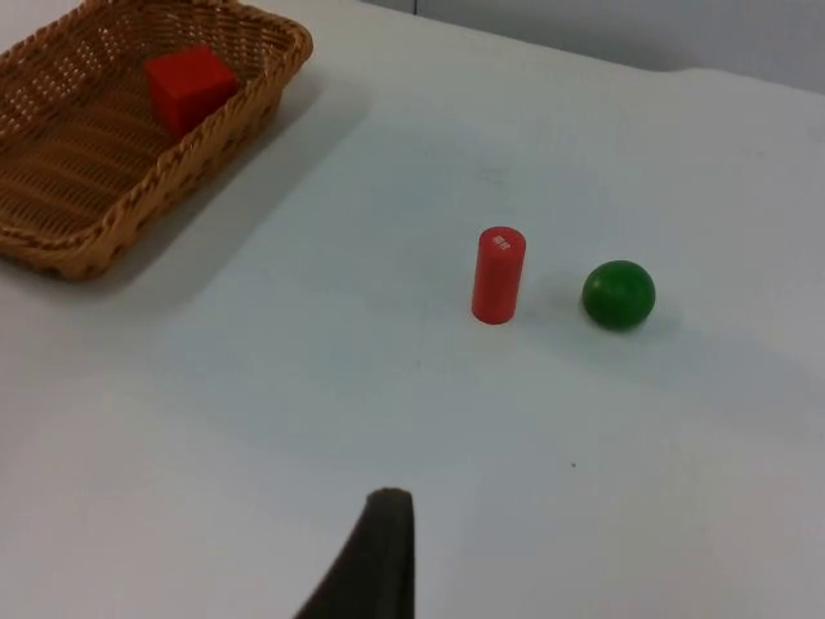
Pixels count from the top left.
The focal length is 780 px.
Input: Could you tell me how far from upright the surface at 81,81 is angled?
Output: 20°
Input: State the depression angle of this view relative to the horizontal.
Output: 48°
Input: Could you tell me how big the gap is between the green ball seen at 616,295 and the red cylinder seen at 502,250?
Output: 0.04 meters
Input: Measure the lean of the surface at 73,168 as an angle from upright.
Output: 88°
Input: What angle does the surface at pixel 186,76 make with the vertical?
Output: 88°
